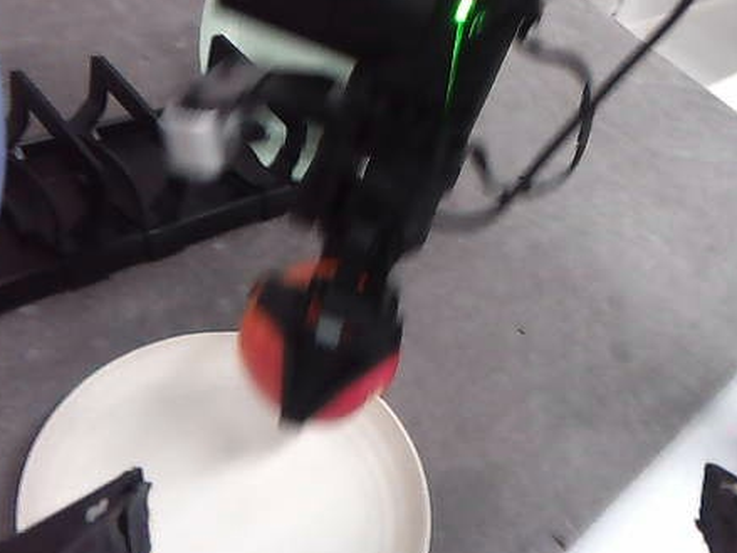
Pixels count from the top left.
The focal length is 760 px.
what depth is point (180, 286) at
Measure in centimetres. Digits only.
50.7
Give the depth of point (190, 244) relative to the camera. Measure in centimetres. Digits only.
53.1
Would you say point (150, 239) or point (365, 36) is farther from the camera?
point (150, 239)
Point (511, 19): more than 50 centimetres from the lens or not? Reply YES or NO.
NO
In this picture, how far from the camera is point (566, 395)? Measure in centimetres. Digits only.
52.9
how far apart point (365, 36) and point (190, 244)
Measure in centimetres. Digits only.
27.7
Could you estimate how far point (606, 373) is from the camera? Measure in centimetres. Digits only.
55.3
